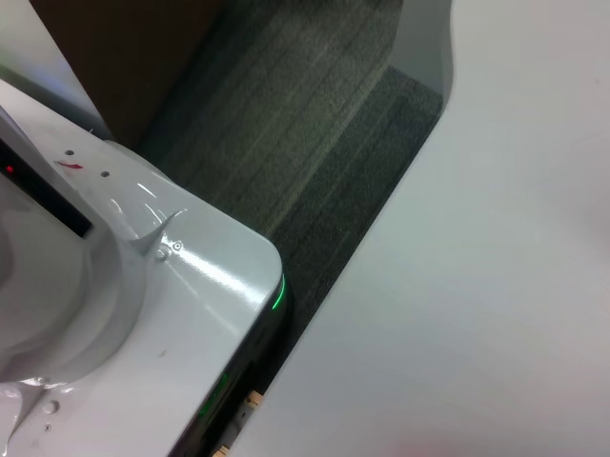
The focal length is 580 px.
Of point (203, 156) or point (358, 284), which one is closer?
point (358, 284)

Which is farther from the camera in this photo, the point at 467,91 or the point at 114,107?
the point at 114,107

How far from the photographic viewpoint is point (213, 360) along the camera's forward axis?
2.011 feet

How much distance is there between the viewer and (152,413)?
0.592 m

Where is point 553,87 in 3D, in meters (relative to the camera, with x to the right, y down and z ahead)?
(0.095, -0.057, 0.228)

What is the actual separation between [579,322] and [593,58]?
107 mm

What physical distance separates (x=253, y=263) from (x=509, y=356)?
477 mm

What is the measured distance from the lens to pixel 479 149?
8.66 inches

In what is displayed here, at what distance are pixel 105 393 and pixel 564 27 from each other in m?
0.542

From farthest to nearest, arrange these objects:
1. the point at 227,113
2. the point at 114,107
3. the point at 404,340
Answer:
the point at 227,113, the point at 114,107, the point at 404,340

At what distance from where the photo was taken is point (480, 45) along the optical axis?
0.234m

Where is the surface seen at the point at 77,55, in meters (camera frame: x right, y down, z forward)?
(-0.284, -0.215, 0.711)

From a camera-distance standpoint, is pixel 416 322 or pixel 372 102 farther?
pixel 372 102

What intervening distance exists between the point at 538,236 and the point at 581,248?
1.5cm

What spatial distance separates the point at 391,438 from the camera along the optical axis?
18.7 cm

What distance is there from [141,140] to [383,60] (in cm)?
45.6

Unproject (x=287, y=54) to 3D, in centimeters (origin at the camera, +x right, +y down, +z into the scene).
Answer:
(-4.3, -32.7, 106.9)

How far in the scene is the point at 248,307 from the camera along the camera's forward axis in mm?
635

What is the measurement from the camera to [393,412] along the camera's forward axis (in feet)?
0.622

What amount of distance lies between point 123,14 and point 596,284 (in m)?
0.739

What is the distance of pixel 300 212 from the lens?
968 millimetres

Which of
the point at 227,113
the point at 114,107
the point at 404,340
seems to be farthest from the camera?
the point at 227,113

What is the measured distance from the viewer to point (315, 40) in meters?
1.079
